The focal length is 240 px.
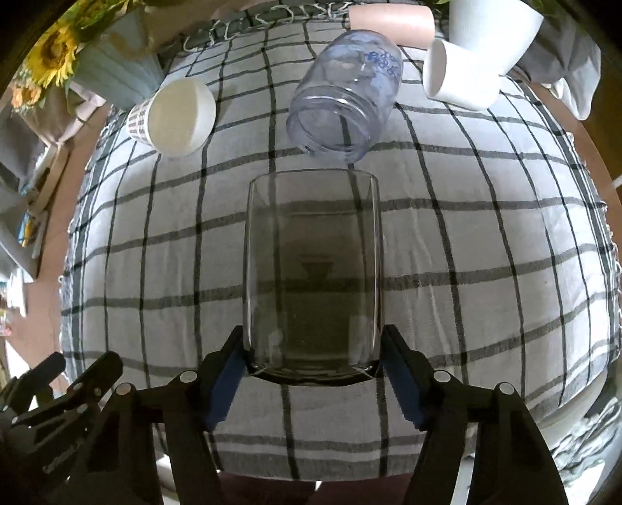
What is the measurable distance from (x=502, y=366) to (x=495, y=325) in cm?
3.2

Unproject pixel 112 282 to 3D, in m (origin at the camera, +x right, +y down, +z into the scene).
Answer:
(-0.191, 0.015, 0.167)

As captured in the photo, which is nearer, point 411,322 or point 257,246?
point 257,246

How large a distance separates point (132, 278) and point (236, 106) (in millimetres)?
192

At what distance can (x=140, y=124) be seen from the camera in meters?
0.138

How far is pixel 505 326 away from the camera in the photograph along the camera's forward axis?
0.411ft

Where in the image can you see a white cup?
[459, 78]

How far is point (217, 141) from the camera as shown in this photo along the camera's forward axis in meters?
0.184

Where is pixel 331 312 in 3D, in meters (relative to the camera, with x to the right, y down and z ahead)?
(0.008, 0.020, 0.103)

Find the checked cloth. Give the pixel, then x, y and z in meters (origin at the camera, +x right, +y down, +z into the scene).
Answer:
(485,253), at (0.122, -0.010, 0.139)

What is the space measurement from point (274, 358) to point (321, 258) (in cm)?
5.0

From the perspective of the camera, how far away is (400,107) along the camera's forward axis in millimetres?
173

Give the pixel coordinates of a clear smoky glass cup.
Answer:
[313,272]

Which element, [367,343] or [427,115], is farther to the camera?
[427,115]

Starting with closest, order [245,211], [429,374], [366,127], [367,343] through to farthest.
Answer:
[429,374]
[367,343]
[366,127]
[245,211]

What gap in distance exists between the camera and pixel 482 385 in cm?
11.9

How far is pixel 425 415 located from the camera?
0.061 meters

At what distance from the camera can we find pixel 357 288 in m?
0.107

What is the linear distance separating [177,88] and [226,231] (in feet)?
0.442

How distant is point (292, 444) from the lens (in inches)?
4.96
